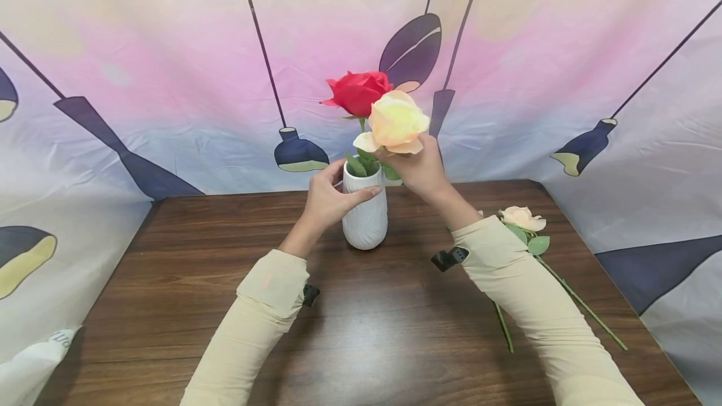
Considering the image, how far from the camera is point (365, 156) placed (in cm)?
38.2

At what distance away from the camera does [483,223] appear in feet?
1.05

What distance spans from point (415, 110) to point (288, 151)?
0.33 meters

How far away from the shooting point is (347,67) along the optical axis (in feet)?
1.32

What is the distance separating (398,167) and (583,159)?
473 mm

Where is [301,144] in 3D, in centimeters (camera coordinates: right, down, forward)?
(-13.8, -13.0, 53.7)

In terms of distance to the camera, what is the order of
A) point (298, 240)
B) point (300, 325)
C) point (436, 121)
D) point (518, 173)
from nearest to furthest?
point (298, 240) < point (300, 325) < point (436, 121) < point (518, 173)

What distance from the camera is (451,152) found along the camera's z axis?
603 mm

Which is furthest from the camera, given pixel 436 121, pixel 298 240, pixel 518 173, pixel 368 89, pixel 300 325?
pixel 518 173

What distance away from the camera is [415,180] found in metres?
0.34

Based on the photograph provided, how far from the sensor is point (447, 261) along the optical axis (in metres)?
0.38

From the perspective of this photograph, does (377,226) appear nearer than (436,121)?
Yes

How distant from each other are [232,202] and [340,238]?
301 mm

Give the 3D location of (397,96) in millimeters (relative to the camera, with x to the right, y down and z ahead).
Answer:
(32, -132, 297)

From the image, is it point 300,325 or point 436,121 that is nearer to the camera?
point 300,325

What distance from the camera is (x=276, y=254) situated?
0.34 meters

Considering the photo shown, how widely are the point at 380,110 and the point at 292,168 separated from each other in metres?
0.37

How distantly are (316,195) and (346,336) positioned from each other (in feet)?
0.93

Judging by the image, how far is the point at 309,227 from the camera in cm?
36.9

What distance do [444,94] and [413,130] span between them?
25.2cm

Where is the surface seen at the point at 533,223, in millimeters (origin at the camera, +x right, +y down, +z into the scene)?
(351, 49, 569)

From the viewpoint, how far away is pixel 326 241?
58.3 cm

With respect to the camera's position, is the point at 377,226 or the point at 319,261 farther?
the point at 319,261
